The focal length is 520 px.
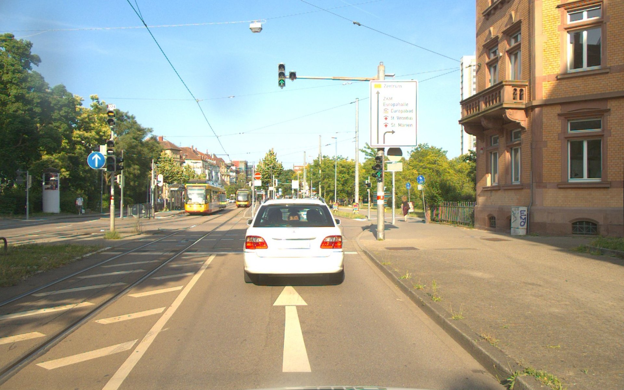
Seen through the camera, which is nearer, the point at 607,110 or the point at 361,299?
the point at 361,299

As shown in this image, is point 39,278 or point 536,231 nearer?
point 39,278

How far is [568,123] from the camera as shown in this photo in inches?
737

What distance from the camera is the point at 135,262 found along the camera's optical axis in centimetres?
1263

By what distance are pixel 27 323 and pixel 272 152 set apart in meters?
51.1

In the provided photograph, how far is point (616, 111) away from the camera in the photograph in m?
17.6

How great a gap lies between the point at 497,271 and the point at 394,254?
341 cm

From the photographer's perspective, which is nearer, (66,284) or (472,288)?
(472,288)

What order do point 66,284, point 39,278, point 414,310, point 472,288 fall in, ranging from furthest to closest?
1. point 39,278
2. point 66,284
3. point 472,288
4. point 414,310

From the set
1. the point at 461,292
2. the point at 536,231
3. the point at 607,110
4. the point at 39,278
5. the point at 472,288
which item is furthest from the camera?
the point at 536,231

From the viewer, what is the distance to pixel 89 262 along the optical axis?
1249cm

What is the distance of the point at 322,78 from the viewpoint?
1998 centimetres

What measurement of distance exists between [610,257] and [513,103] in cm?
927

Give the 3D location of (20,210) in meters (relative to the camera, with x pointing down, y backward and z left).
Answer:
(1.51, -44.15, 24.93)

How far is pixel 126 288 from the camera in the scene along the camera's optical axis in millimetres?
9011

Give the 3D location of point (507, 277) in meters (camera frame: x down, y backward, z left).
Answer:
(1.43, -9.21, -3.34)

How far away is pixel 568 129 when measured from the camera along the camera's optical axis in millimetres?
18704

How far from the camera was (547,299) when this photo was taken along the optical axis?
7334 millimetres

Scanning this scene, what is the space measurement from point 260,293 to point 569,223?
14077mm

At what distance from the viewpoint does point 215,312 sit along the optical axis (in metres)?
7.19

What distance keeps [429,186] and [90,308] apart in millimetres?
26095

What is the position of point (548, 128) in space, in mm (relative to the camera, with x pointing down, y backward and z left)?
(-2170, -18966, -8362)

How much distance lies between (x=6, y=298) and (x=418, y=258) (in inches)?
324
